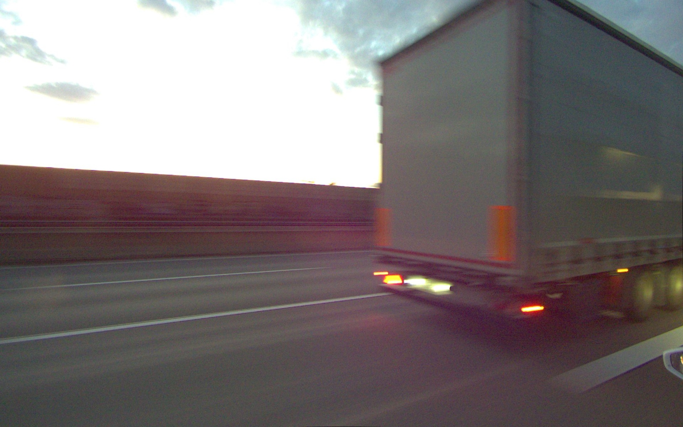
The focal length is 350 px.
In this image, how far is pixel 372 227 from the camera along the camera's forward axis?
3.16 metres

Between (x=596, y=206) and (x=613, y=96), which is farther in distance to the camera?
(x=613, y=96)

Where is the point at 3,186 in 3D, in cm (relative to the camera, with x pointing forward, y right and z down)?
(2626, -2557, -211)

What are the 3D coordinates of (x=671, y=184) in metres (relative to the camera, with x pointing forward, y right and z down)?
(5.75, 5.37, -0.51)

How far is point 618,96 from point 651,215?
6.21 ft

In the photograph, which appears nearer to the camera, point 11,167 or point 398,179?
point 398,179

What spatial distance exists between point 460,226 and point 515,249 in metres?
0.69

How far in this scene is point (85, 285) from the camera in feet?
23.9

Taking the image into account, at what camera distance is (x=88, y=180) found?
28852mm

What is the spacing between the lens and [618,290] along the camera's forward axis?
490 cm

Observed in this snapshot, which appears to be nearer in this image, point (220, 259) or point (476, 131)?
point (476, 131)

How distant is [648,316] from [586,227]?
2479 mm

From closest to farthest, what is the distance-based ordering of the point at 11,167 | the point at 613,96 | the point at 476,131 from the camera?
the point at 476,131 → the point at 613,96 → the point at 11,167

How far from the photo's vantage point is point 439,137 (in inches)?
111

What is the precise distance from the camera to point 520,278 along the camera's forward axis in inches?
137

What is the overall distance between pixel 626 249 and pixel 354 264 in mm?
4112

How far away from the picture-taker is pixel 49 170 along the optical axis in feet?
90.5

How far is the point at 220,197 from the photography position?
3417 cm

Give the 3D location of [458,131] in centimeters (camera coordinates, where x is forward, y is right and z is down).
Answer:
(306, 100, -71)

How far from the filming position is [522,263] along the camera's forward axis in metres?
3.55

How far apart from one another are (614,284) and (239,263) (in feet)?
30.4

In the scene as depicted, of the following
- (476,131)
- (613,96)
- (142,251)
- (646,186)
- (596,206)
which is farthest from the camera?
(142,251)

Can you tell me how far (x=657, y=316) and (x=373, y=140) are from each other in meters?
5.50
